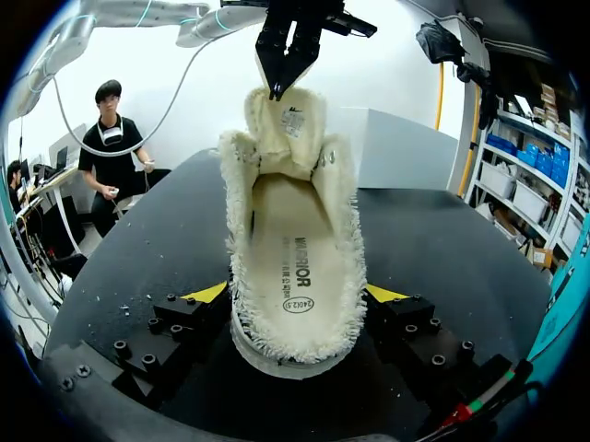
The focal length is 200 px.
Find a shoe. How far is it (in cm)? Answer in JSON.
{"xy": [296, 239], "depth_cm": 14.7}
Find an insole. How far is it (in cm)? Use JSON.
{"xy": [296, 269], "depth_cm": 12.6}
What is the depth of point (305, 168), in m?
0.161
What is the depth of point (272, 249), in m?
0.140
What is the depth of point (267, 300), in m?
0.104
